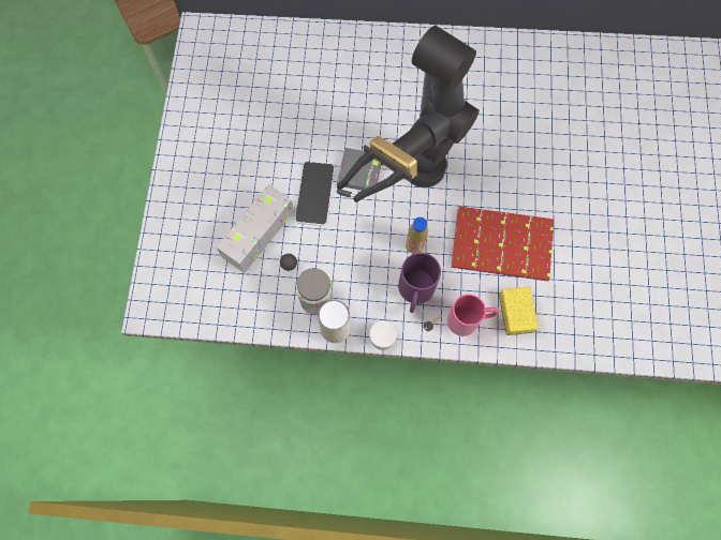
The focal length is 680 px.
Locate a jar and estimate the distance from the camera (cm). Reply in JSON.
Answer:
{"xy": [313, 289], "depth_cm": 141.2}

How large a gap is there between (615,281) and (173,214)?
3.345 feet

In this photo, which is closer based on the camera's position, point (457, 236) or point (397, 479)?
point (457, 236)

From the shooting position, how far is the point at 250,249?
1.49 metres

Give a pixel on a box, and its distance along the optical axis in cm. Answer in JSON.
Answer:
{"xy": [364, 176], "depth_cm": 160.2}

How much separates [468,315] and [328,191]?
43.2 centimetres

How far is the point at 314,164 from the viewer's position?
5.330 ft

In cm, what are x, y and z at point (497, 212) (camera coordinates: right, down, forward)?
(31.4, -13.2, 158.5)

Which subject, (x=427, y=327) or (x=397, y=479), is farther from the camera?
(x=397, y=479)

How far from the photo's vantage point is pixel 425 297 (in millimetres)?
1483

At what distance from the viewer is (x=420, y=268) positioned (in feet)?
5.04

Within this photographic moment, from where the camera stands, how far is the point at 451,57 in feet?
3.80

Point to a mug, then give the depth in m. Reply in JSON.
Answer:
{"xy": [468, 314], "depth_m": 1.515}

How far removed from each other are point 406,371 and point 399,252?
946 millimetres

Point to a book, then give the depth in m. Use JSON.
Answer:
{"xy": [503, 243], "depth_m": 1.561}

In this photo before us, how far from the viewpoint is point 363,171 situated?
1.61 meters

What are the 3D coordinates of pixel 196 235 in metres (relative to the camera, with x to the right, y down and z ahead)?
(-0.381, -0.081, 1.573)

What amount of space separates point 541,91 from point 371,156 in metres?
0.64

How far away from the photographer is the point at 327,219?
1581 mm

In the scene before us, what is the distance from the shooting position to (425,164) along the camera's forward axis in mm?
1545
